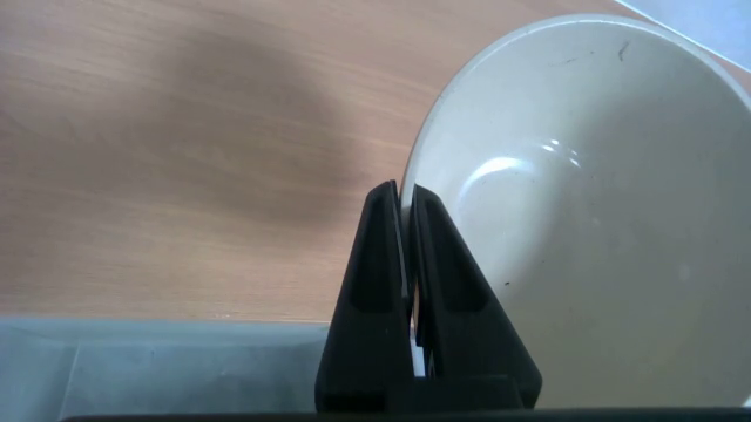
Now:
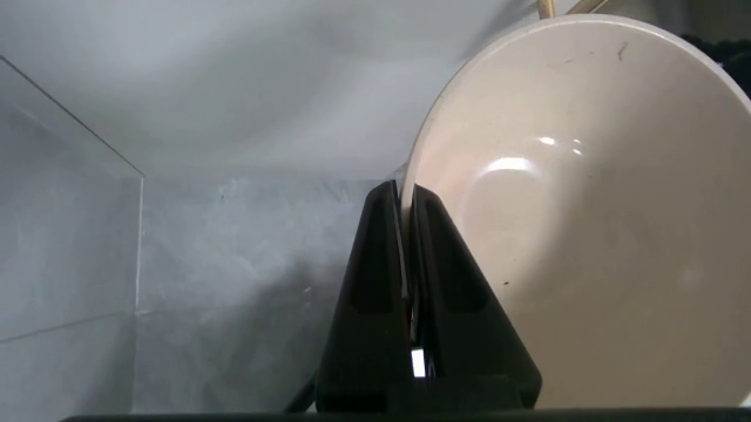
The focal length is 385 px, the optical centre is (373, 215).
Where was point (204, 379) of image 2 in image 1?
out of view
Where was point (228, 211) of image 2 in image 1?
[150, 369]
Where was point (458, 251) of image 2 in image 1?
on the gripper
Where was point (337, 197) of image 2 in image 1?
[250, 355]
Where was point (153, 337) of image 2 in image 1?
out of view
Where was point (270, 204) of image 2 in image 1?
[189, 362]
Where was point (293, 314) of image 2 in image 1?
out of view
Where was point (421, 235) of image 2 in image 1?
on the gripper
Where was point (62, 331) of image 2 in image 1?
out of view
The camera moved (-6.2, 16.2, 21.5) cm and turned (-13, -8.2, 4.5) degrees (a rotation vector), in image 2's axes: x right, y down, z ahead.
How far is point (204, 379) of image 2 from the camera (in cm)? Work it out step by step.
In image 1: out of view, so can't triangulate
Depth by eye ≈ 63.4 cm
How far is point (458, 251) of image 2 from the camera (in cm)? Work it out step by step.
In image 1: it moves with the camera, so can't triangulate
Depth by eye ≈ 8.7 cm
